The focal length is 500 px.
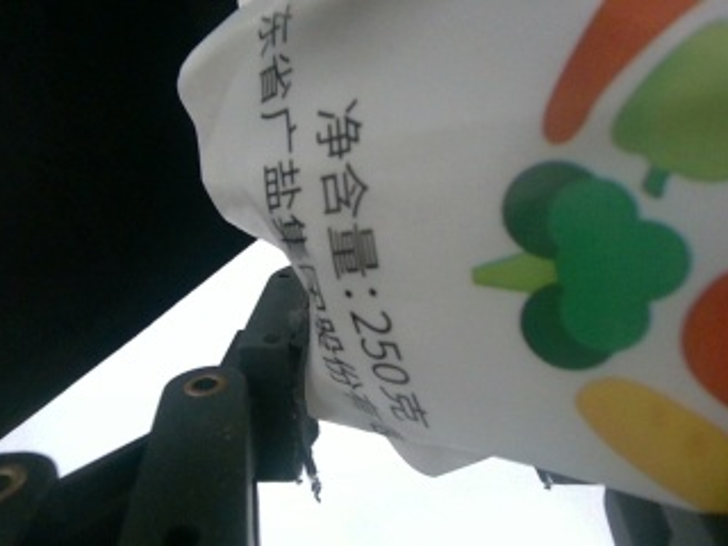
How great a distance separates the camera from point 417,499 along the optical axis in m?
0.194

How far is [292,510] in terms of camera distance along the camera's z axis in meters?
0.208

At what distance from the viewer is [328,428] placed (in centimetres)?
24.1

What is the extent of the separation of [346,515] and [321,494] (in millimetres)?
16

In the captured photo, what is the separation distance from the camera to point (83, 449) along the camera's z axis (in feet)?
0.944

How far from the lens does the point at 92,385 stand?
345 millimetres

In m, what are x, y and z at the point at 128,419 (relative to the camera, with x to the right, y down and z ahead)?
(-0.142, 0.089, 0.298)

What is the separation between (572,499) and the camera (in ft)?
0.578

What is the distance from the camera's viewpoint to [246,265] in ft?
1.430

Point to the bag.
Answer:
(522,171)

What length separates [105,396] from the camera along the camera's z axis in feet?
1.071

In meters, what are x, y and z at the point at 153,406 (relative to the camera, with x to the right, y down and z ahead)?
(-0.128, 0.081, 0.301)
